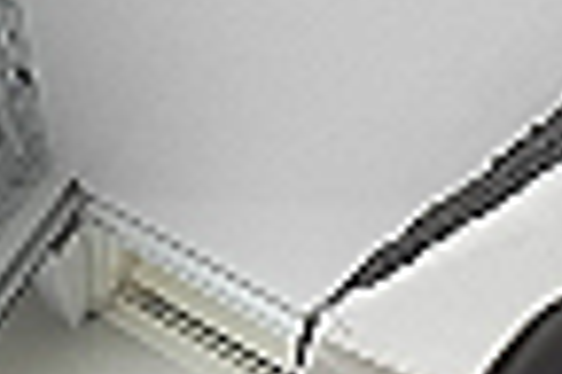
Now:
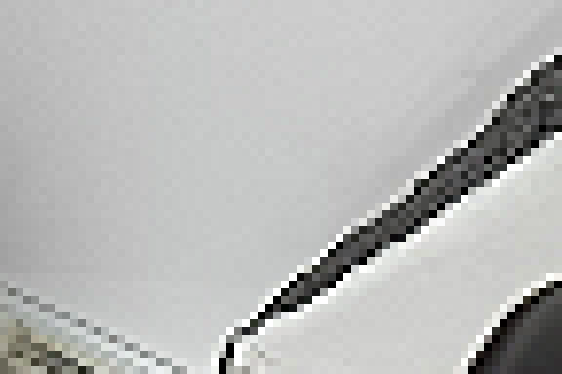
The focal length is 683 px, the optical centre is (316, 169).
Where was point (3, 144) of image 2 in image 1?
[142, 62]
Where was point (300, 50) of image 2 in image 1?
out of view
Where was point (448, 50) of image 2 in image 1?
out of view
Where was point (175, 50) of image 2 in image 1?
out of view
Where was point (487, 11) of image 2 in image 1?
out of view
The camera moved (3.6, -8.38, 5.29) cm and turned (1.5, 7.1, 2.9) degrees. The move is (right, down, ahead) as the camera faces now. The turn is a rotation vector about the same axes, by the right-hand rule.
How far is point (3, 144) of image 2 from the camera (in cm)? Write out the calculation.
Match in image 1: (142, 62)
Lens distortion: small
Without the rotation = (142, 62) rotated by (-1.5, -7.1, -2.9) degrees = (44, 88)
Disparity in y = 88 - 144 = -56 px
Pixels from centre = 88 - 169 = -81 px
Depth = (focal length * move down - pixels from centre * move ahead) / disparity = (683 * (-8.38) - (-81) * 5.29) / (-56) = (-5723.54 - (-428.49)) / (-56) = -5295.05 / (-56) = 94.6 cm
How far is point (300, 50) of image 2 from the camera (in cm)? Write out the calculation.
Match in image 1: out of view, so can't triangulate
Estimated depth ~ 53.9 cm
